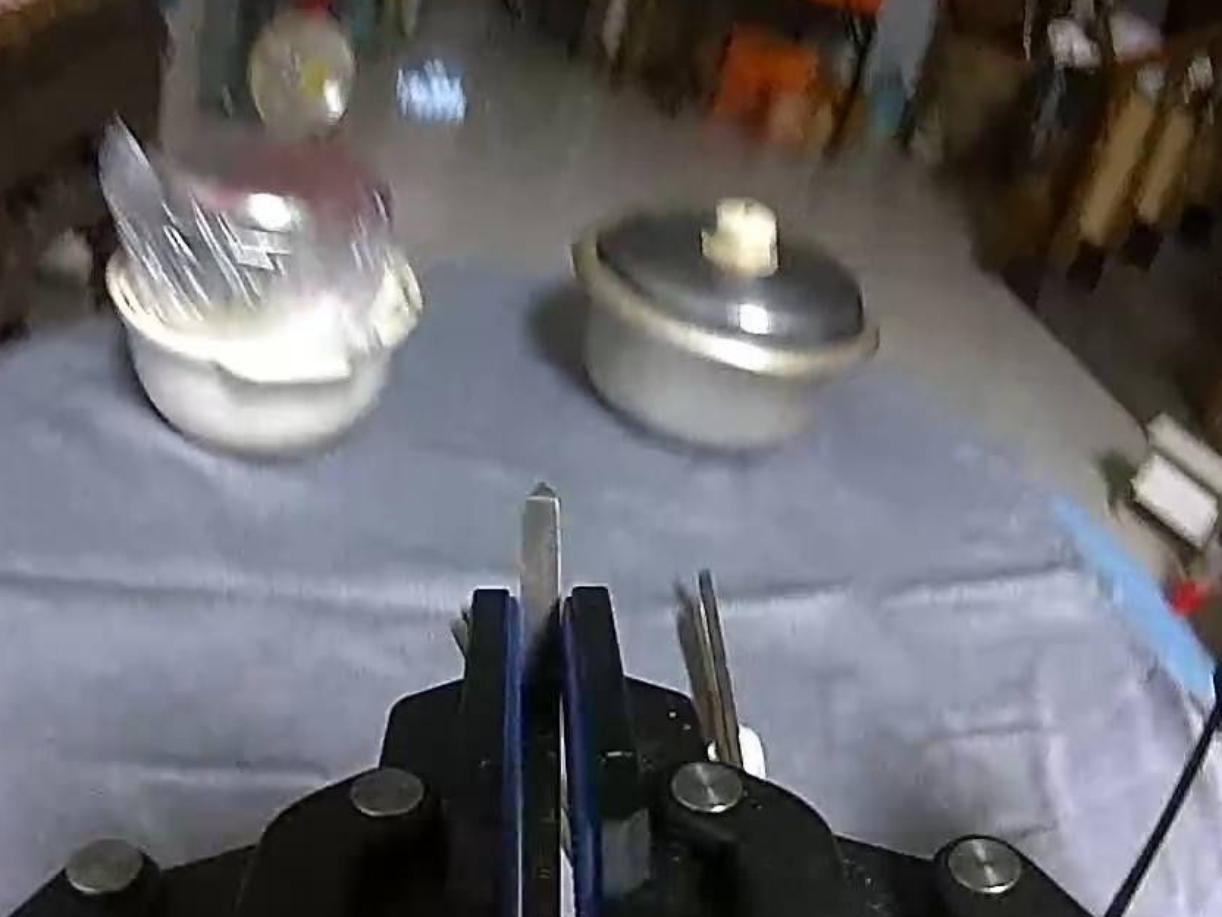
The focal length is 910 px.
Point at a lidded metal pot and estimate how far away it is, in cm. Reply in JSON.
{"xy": [717, 329], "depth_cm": 55.7}
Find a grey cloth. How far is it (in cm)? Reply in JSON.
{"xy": [174, 623], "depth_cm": 39.6}
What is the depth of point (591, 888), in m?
0.074
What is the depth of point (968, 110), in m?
4.354
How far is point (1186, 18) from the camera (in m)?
4.406
